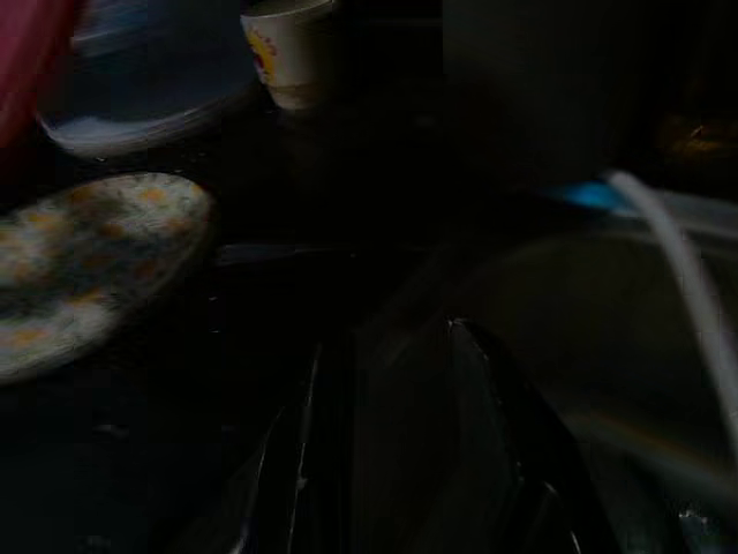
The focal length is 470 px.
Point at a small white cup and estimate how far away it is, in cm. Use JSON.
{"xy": [288, 34], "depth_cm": 39.3}
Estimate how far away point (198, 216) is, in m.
0.318
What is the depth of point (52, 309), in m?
0.278
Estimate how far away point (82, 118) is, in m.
0.456
